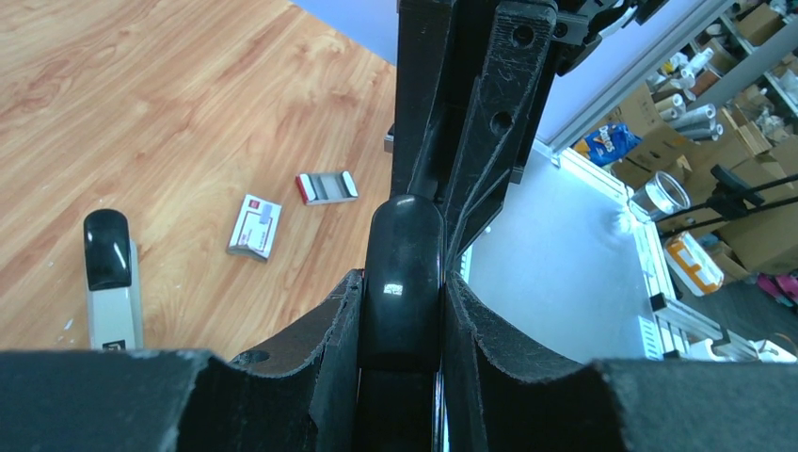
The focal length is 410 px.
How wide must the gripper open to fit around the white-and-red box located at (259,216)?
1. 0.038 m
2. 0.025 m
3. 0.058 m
1

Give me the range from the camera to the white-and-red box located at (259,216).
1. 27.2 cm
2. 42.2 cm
2

